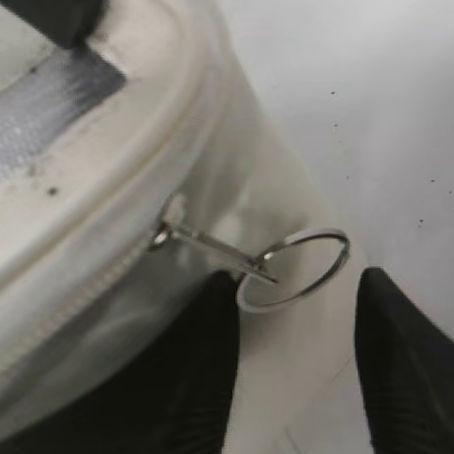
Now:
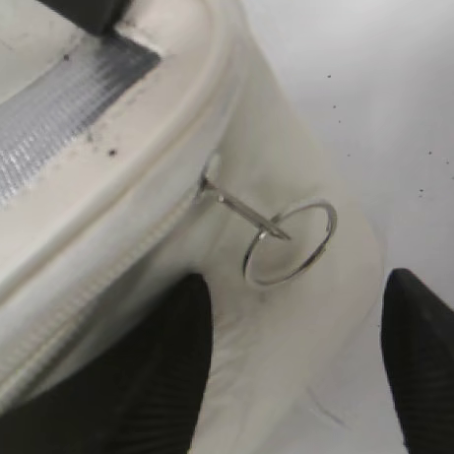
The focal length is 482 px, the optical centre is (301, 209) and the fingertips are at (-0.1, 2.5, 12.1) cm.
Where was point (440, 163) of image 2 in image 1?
[443, 192]
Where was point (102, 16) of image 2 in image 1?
[69, 29]
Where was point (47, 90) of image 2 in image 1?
[5, 107]
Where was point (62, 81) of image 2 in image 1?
[22, 98]
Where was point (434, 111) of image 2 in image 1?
[440, 134]
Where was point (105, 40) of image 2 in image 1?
[74, 55]
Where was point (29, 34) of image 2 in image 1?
[1, 41]
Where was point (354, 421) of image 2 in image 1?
out of view
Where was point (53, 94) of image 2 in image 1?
[9, 112]
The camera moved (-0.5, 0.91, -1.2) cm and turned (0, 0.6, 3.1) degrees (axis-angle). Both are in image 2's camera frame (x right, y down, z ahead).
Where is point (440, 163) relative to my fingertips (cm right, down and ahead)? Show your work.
Same point in image 1: (443, 192)
Lens distortion: small
With the camera's turn undone = (443, 192) rotated by (0, -0.6, -3.1) degrees = (436, 185)
Shift in y = 185 - 163 = 22 px
Pixels from centre = 185 - 209 = -24 px
Depth = (focal length * move down - pixels from centre * move ahead) / shift = (482 * 0.91 - (-24) * (-1.2)) / 22 = (438.62 - 28.8) / 22 = 409.82 / 22 = 18.6 cm
Right of the camera = (x - centre x) * depth / focal length = (440 - 301) * 18.6 / 482 = 5.4 cm
Down from the camera = (y - centre y) * depth / focal length = (163 - 209) * 18.6 / 482 = -1.8 cm
From the fingertips = (right, down, depth) - fingertips = (5.4, -1.8, 18.6) - (-0.1, 2.5, 12.1) = (5.5, -4.3, 6.5) cm
Between the fingers? no
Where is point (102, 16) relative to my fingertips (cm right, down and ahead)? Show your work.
Same point in image 1: (69, 29)
Lens distortion: small
With the camera's turn undone = (69, 29) rotated by (0, -0.6, -3.1) degrees = (53, 41)
Shift in x = 53 - 102 = -49 px
Pixels from centre = 53 - 301 = -248 px
Depth = (focal length * move right - pixels from centre * move ahead) / shift = (482 * (-0.5) - (-248) * (-1.2)) / (-49) = (-241 - 297.6) / (-49) = -538.6 / (-49) = 11.0 cm
Right of the camera = (x - centre x) * depth / focal length = (102 - 301) * 11.0 / 482 = -4.5 cm
Down from the camera = (y - centre y) * depth / focal length = (16 - 209) * 11.0 / 482 = -4.4 cm
From the fingertips = (right, down, depth) - fingertips = (-4.5, -4.4, 11.0) - (-0.1, 2.5, 12.1) = (-4.4, -6.9, -1.1) cm
Between the fingers? no
